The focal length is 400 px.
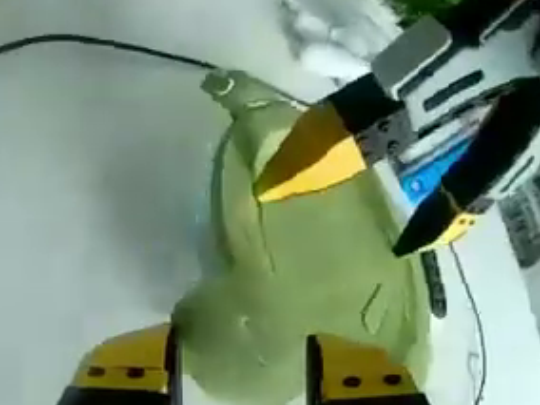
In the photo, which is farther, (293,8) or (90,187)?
(293,8)

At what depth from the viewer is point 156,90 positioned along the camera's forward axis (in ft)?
0.860

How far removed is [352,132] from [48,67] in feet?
0.586

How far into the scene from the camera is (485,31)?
11.4 cm

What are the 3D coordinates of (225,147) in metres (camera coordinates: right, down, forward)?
(-0.018, -0.022, 0.163)

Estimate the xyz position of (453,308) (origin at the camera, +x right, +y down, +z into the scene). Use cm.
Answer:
(23.4, 14.4, 47.0)

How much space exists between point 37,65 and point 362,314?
22.2cm

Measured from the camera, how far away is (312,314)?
0.161 metres

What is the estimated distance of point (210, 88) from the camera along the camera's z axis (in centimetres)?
18.9

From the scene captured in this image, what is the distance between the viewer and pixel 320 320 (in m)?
0.163

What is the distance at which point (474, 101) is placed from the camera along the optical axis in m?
0.137

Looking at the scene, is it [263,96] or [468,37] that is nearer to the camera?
[468,37]

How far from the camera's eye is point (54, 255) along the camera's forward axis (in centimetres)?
16.2

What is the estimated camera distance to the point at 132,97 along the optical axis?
0.795ft

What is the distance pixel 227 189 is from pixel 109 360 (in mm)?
80

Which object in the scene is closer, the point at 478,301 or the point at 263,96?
the point at 263,96

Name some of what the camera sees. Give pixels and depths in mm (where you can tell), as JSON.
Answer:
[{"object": "green lid", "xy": [316, 246], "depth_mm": 186}, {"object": "green plush toy", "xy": [246, 352], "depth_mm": 128}, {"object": "cable", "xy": [75, 38]}]

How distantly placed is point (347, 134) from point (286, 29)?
41.2 cm
